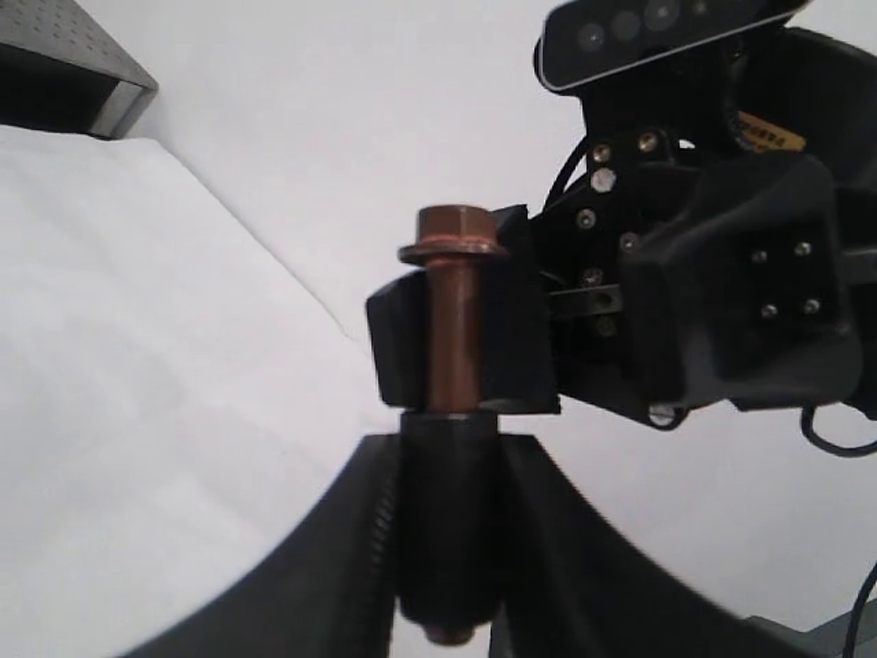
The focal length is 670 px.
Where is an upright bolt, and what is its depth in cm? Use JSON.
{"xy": [448, 314], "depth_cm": 11.4}
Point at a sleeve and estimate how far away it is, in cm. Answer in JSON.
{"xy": [446, 528], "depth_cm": 10.1}
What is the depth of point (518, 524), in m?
0.09
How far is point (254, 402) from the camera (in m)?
0.56
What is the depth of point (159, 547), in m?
0.38
